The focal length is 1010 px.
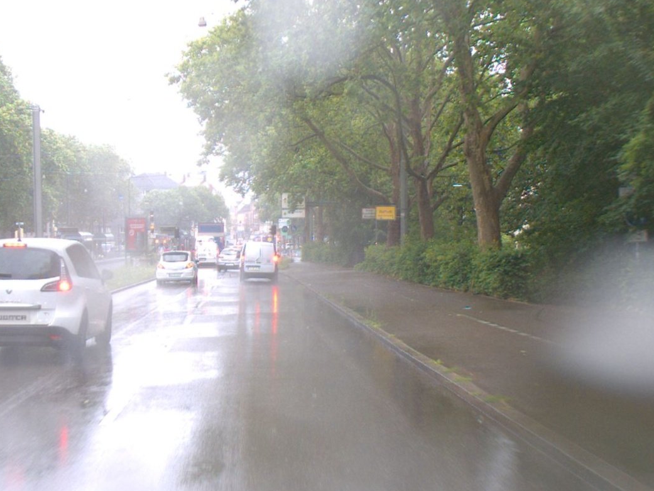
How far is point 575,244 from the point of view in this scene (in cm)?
3329

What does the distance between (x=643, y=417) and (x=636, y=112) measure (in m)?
13.0

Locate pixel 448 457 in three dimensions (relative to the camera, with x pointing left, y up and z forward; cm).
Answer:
(-93, -154, 777)

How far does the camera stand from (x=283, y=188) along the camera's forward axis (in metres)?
78.6

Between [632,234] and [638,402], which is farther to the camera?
[632,234]

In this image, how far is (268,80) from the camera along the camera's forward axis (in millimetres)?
34955

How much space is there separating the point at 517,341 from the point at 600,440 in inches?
316

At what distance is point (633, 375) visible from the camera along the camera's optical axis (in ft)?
38.2

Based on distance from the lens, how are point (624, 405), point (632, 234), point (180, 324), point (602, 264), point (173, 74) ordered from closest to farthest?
1. point (624, 405)
2. point (632, 234)
3. point (602, 264)
4. point (180, 324)
5. point (173, 74)

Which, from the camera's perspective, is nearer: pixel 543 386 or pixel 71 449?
pixel 543 386

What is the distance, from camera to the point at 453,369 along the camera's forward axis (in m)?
12.7

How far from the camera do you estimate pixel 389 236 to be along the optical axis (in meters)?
53.1

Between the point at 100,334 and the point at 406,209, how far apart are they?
32542mm

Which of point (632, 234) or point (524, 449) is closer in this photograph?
point (524, 449)

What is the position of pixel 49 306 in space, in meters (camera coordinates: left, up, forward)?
(3.60, -0.76, 13.02)

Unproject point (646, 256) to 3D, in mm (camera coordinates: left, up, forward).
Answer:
(-7166, -232, 23086)

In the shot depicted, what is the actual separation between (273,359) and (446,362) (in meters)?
65.4

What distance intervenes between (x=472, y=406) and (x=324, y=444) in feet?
9.59

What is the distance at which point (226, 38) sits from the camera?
4108cm

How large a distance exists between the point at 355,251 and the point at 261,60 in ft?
111

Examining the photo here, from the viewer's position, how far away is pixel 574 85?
82.5 ft

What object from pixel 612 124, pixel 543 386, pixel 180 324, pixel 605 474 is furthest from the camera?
pixel 180 324

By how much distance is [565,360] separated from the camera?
1319 cm
